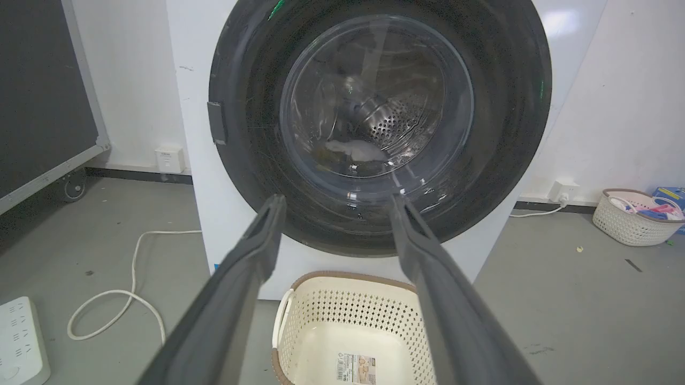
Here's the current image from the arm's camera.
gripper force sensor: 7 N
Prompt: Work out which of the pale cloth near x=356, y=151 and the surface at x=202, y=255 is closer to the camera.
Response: the pale cloth near x=356, y=151

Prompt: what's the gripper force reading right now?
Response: the gripper force sensor reads 7 N.

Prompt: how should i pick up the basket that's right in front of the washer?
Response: grip it by the rim or side handle and lift it slowly so it stays level.

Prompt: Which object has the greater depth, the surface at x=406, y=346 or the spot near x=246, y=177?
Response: the surface at x=406, y=346

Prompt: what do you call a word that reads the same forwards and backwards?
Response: it's called a palindrome, like 'level'.

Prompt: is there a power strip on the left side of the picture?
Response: yes, there is

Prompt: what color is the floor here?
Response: grey

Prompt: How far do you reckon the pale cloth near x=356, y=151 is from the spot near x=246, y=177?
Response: 19.7 centimetres

